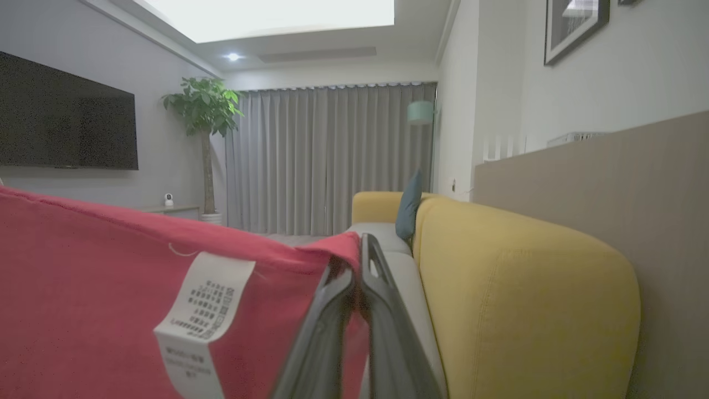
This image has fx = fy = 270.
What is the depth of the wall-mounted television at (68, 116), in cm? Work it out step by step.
Real size ≈ 71.9 cm
Edge pixels: (67, 168), (70, 73)
Size in pixels = sqrt((70 - 67)^2 + (168 - 73)^2) = 95 px
Depth = focal length * real size / size in pixels = 270 * 71.9 / 95 = 204.3 cm
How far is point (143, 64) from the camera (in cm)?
263.1
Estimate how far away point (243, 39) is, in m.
3.109
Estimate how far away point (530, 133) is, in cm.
152.9
